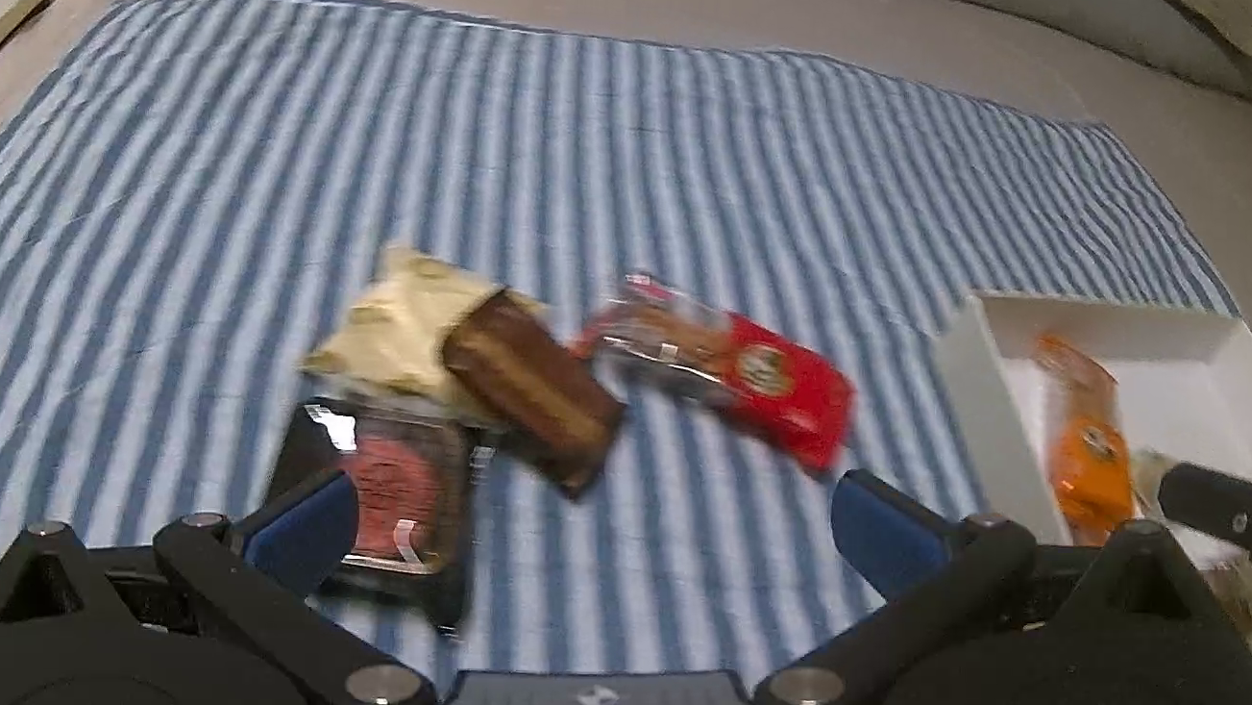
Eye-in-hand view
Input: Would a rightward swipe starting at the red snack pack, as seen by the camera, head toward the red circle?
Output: no
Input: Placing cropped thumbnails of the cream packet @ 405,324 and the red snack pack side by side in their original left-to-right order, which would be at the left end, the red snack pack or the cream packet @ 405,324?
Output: the cream packet
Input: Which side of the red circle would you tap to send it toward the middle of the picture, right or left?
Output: left
